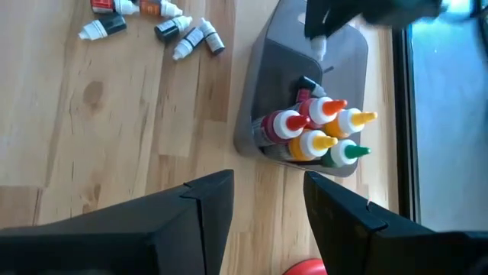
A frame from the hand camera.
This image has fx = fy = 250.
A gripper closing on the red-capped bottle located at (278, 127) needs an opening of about 3.3 centimetres.
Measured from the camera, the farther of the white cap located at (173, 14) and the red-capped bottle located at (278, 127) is the white cap.
